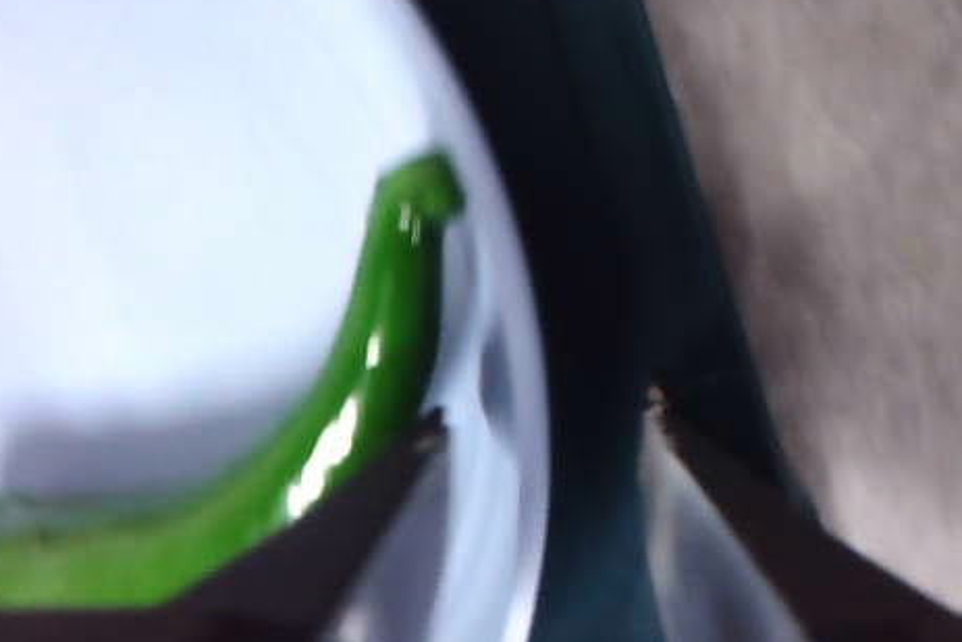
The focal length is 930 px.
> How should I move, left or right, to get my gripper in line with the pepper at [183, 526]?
Left
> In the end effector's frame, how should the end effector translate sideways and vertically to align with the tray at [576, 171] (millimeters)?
Right by 3 millimeters, up by 34 millimeters
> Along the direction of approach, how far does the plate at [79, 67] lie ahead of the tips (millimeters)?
About 66 millimeters
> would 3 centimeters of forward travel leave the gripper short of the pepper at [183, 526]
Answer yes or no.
No
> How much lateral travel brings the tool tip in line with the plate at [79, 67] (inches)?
Left by 3.4 inches
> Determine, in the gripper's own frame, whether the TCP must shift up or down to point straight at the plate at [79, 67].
Up
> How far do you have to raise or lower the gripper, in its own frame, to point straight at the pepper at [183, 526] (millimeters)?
Down by 21 millimeters
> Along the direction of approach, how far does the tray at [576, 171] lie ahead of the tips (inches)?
About 1.1 inches
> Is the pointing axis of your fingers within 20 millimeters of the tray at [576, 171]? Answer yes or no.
No
